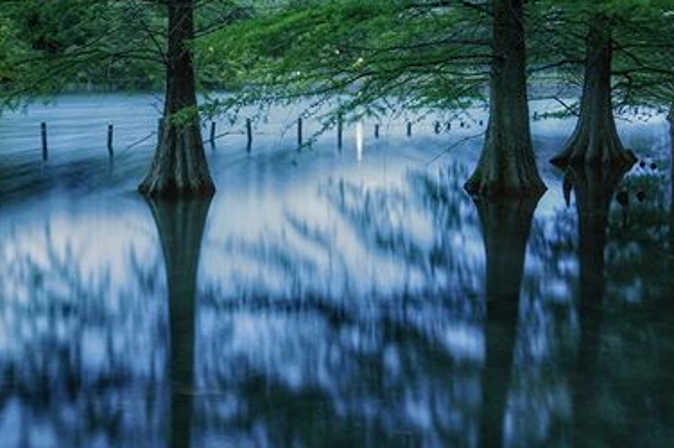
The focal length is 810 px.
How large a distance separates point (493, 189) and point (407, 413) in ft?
42.2

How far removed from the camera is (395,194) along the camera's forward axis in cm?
2050

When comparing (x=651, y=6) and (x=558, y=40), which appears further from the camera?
(x=558, y=40)

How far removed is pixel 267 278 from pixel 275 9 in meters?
9.10

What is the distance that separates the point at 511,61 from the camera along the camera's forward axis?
1781 centimetres

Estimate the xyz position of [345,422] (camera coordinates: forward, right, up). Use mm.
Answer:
(6359, 61, -1530)

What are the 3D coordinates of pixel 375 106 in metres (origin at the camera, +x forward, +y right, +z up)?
(18.02, 0.86, 2.63)

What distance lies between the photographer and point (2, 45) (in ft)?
54.2

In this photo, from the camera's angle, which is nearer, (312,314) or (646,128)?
(312,314)

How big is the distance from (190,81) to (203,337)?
10.4m

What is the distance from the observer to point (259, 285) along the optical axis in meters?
11.2

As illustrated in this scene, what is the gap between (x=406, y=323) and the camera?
9.26 m

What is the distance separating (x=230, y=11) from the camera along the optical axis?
1856 cm

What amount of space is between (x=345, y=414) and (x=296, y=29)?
30.5 ft

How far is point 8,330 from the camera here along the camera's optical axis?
9.00 m

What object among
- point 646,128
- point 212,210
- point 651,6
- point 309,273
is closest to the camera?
point 309,273

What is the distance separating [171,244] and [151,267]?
5.56ft

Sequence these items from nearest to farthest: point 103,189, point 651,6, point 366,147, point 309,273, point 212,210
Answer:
1. point 309,273
2. point 651,6
3. point 212,210
4. point 103,189
5. point 366,147

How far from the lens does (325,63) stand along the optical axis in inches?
654

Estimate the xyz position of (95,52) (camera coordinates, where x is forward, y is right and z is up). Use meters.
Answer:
(17.44, -5.27, 3.74)

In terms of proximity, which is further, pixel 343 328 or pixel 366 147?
pixel 366 147

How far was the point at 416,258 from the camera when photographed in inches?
505

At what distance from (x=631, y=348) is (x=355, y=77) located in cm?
1005
